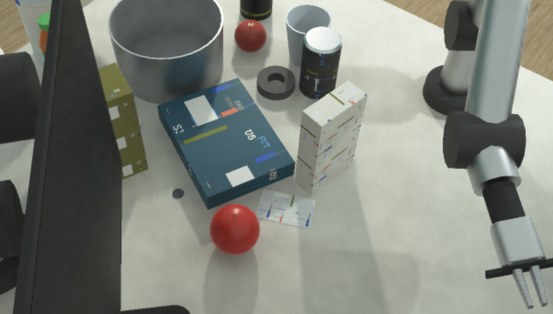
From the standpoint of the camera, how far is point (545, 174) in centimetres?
103.5

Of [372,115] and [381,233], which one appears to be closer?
[381,233]

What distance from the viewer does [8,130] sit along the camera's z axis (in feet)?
2.28

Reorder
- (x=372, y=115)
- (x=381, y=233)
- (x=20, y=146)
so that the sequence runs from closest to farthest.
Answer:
(x=381, y=233)
(x=20, y=146)
(x=372, y=115)

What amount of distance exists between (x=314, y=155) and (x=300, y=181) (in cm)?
9.3

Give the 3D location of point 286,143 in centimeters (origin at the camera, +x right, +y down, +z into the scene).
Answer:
(1.8, -2.3, 105.3)

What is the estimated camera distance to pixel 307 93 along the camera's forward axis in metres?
1.11

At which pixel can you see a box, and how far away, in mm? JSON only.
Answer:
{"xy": [225, 142], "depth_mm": 1004}

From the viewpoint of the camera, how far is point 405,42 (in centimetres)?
121.8

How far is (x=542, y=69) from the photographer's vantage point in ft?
7.98

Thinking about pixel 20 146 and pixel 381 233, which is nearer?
pixel 381 233

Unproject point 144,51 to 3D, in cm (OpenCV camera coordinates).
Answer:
(-25.3, -20.2, 117.0)

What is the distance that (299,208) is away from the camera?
97.4 centimetres

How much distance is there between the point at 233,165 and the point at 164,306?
24.4cm

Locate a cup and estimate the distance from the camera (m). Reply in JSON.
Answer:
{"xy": [303, 23], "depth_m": 1.157}

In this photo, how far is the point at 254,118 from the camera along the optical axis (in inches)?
40.89

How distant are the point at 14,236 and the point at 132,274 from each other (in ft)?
0.56

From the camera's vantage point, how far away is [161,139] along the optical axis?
1048 mm

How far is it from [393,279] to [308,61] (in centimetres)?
38.5
